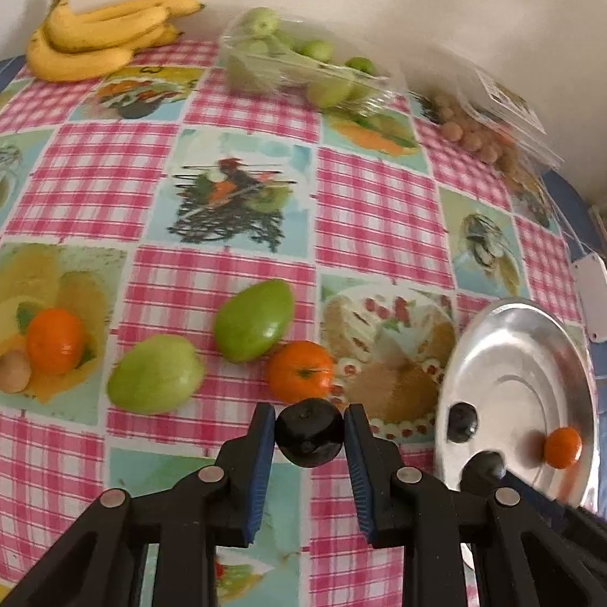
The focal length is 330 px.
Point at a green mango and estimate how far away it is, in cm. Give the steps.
Pixel: (253, 319)
Edge pixels: (216, 345), (293, 298)
Span in the image = √((293 - 216)² + (345 - 298)²) = 90 px
True span ≈ 5.0 cm
Depth = focal length × true span / span in the image = 330 × 5.0 / 90 = 18.3 cm
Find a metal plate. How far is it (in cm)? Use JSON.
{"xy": [515, 363], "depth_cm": 25.3}
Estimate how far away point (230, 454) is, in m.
0.088
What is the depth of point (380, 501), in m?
0.068
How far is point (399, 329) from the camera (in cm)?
22.9
